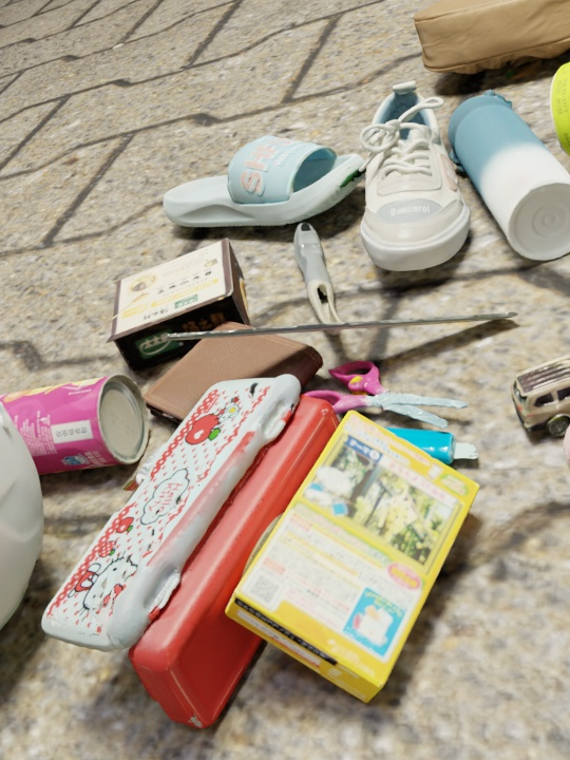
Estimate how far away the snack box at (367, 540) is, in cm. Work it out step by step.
Edges: (422, 450), (297, 661)
Real span across the view ~ 13.3 cm
Span in the image = sqrt((422 - 297)**2 + (661 - 450)**2) = 245 px
Focal length ~ 970 px
Depth = focal length * real span / span in the image = 970 * 13.3 / 245 = 52.7 cm
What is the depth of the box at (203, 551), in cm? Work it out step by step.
Edges: (330, 404), (143, 685)
Real span across the view ~ 19.8 cm
Span in the image = sqrt((330 - 143)**2 + (685 - 404)**2) = 338 px
Depth = focal length * real span / span in the image = 970 * 19.8 / 338 = 56.8 cm
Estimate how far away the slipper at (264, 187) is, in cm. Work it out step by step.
Edges: (167, 191), (355, 187)
Real span across the view ~ 18.6 cm
Span in the image = sqrt((355 - 167)**2 + (191 - 187)**2) = 188 px
Depth = focal length * real span / span in the image = 970 * 18.6 / 188 = 96.0 cm
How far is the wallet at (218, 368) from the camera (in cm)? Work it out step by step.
Edges: (145, 400), (318, 351)
Real span across the view ~ 13.7 cm
Span in the image = sqrt((318 - 145)**2 + (400 - 351)**2) = 180 px
Depth = focal length * real span / span in the image = 970 * 13.7 / 180 = 73.8 cm
